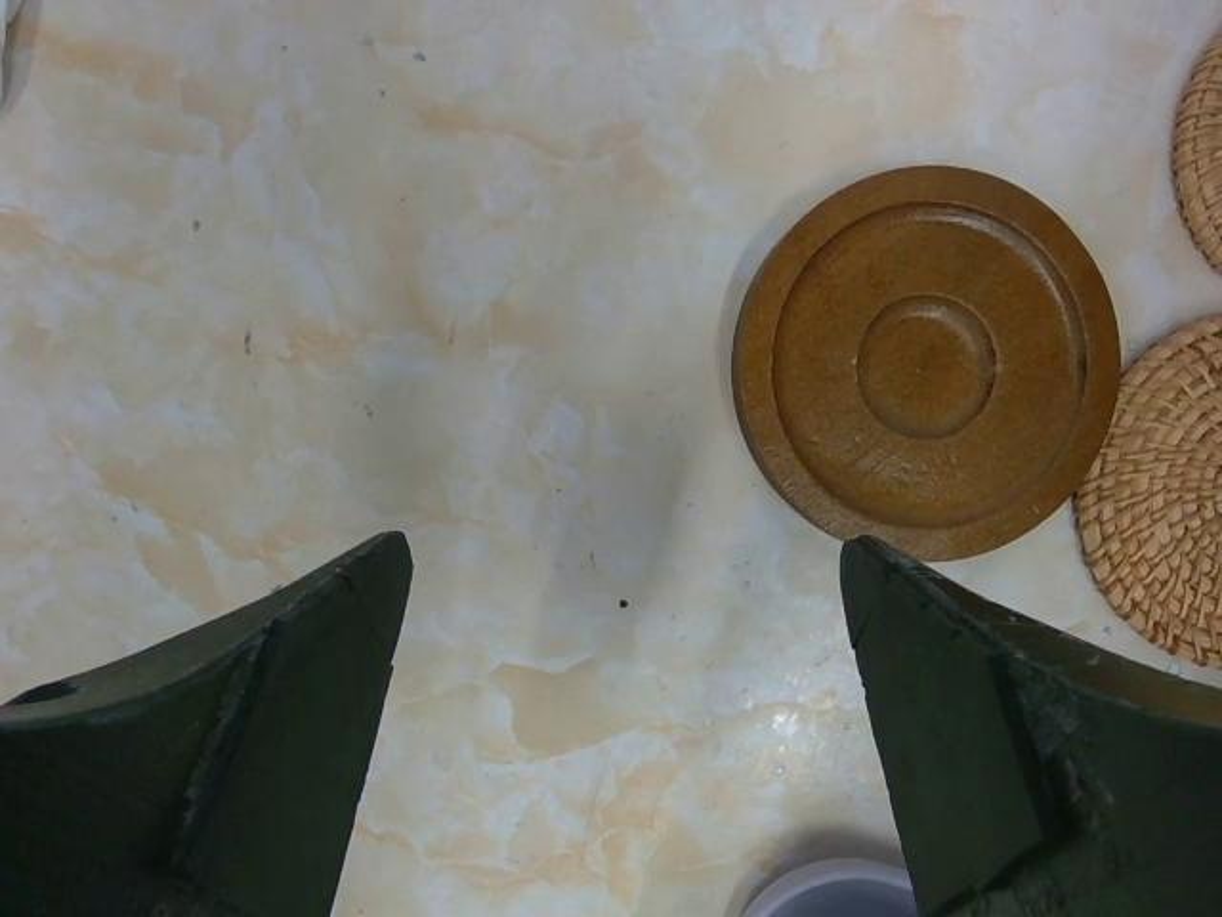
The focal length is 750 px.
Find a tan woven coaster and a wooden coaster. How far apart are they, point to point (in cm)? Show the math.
Tan woven coaster: pixel (1148, 497), depth ≈ 21.8 cm
Wooden coaster: pixel (927, 348), depth ≈ 21.2 cm
Gap in the image plane ≈ 8.1 cm
Depth gap = 21.8 − 21.2 = 0.6 cm
Distance = √(gap in the image plane² + depth gap²) = √(8.1² + 0.6²) = 8.1 cm
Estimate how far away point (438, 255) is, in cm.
20.8
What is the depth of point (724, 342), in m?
0.213
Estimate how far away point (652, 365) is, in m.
0.213
